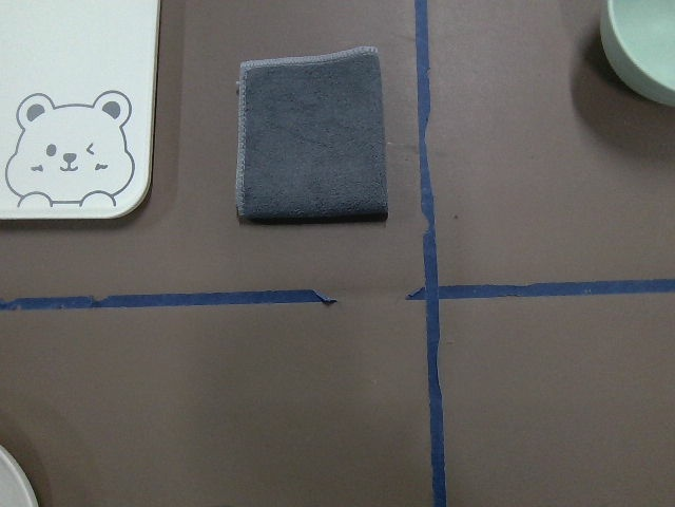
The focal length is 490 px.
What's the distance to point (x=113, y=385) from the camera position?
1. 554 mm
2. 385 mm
2. 385 mm
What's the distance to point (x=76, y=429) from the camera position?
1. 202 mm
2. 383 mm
2. 383 mm
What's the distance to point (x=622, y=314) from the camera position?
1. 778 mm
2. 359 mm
2. 359 mm
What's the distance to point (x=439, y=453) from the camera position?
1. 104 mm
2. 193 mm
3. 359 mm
3. 359 mm
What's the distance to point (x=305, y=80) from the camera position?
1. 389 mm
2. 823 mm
1. 389 mm
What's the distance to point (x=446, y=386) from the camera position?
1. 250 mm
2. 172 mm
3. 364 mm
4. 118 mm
3. 364 mm
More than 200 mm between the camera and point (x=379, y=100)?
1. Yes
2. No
1. Yes
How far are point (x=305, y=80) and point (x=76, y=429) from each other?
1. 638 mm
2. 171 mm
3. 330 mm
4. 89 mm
3. 330 mm
